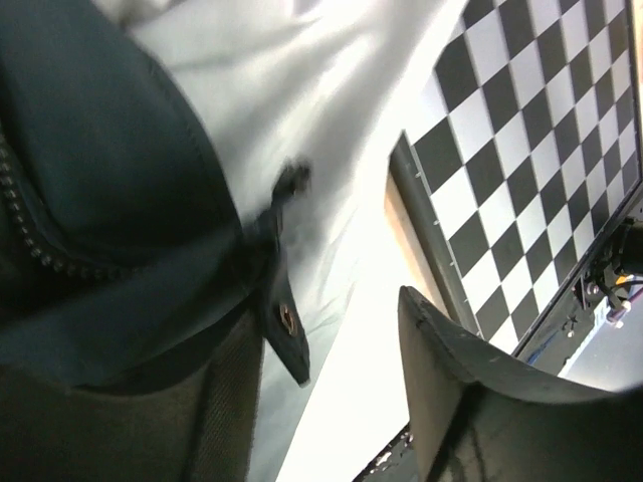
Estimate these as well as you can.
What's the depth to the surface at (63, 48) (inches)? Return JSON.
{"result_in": 4.8}
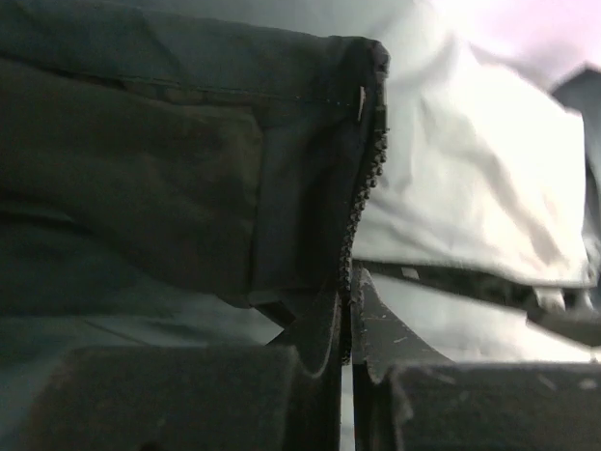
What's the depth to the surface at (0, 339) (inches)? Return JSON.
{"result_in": 8.3}
